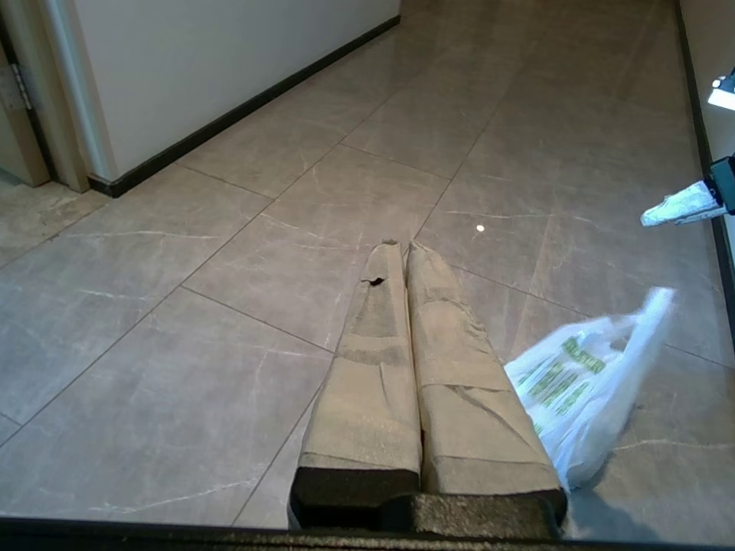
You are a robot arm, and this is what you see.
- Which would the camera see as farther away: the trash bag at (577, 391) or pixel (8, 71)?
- Pixel (8, 71).
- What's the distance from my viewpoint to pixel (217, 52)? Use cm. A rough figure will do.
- The depth is 149 centimetres.
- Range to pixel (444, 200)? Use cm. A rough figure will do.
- Close to 151 centimetres.
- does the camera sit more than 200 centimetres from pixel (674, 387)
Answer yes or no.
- No.
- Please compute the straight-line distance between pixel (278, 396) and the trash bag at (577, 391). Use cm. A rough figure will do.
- Roughly 53 centimetres.
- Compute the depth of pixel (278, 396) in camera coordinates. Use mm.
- Depth: 929 millimetres.
